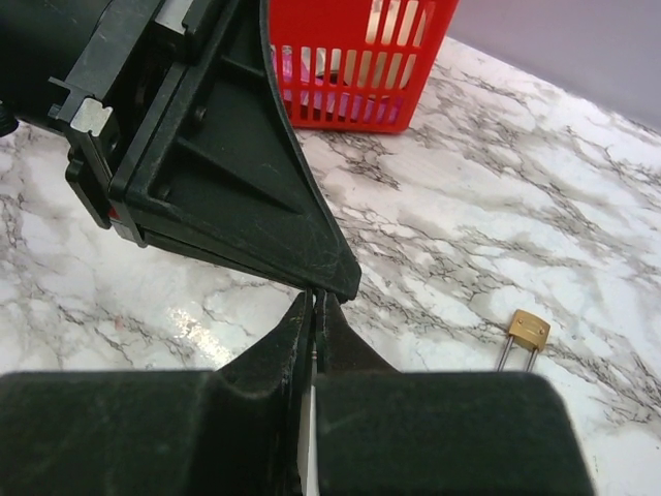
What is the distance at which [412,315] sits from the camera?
349 millimetres

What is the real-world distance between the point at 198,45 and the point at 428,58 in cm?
31.9

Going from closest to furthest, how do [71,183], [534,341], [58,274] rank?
[71,183], [534,341], [58,274]

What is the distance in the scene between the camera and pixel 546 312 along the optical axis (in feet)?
1.171

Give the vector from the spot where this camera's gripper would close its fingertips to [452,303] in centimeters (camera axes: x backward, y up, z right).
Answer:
(-20.8, -2.7, 11.2)

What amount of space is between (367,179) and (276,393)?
395 mm

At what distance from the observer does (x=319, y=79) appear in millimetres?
422

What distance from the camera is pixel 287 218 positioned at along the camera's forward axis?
143 millimetres

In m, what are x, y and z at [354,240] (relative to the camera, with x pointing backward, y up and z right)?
(-0.392, 0.010, 0.021)

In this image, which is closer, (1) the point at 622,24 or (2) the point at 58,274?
(2) the point at 58,274

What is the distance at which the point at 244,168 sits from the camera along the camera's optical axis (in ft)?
0.458

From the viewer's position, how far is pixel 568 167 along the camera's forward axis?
0.471 m

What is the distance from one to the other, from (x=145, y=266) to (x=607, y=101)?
61.9 centimetres

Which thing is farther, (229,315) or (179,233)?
(229,315)

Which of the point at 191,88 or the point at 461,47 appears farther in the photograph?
the point at 461,47

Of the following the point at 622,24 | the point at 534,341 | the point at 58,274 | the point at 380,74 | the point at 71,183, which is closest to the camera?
the point at 71,183

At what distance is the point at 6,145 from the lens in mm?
443

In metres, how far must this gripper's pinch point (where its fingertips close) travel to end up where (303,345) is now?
0.052

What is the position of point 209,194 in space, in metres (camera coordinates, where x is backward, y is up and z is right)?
(-0.134, 0.018, -0.041)

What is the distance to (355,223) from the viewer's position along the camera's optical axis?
40.4 cm

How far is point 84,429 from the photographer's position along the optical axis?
0.103ft

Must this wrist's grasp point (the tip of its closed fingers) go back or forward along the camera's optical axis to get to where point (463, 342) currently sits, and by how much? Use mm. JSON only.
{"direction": "forward", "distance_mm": 188}

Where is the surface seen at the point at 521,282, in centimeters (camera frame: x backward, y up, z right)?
(-37.4, -3.0, 17.4)

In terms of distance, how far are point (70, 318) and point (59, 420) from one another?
0.358 meters

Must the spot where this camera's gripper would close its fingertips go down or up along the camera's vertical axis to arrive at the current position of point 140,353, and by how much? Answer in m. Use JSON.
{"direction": "down", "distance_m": 0.062}

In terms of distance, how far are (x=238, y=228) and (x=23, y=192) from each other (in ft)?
1.290

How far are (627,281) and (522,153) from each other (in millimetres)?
184
